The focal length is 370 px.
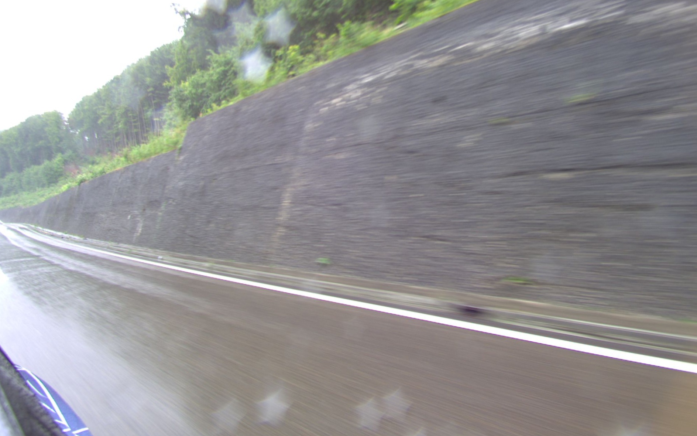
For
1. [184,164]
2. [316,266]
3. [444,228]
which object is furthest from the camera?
[184,164]

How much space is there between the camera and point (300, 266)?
982cm

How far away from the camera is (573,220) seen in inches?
235

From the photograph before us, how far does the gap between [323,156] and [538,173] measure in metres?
5.77

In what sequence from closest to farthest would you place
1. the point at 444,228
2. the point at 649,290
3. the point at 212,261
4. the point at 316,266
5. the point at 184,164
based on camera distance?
the point at 649,290
the point at 444,228
the point at 316,266
the point at 212,261
the point at 184,164

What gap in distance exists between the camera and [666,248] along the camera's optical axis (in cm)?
515

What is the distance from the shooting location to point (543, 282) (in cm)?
597

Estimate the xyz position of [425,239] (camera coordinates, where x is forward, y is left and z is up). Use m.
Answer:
(7.62, -1.58, -0.42)

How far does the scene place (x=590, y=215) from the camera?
5.81m

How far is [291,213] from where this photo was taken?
10628 millimetres

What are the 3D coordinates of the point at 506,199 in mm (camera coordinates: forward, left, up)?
(6712, -2856, 332)

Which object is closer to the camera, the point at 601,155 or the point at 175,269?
the point at 601,155

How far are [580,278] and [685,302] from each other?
118 cm

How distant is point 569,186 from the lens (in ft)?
19.9

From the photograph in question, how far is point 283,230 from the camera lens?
10688 millimetres

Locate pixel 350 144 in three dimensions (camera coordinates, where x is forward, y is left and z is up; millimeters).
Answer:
(9830, -56, 1902)

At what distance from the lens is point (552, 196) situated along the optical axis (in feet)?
20.4

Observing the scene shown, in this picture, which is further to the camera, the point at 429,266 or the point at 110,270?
the point at 110,270

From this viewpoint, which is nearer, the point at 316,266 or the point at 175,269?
the point at 316,266

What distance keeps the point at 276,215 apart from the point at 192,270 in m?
2.98

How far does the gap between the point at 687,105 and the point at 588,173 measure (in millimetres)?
1485

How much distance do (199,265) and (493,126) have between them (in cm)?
965

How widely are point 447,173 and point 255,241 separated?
6508mm
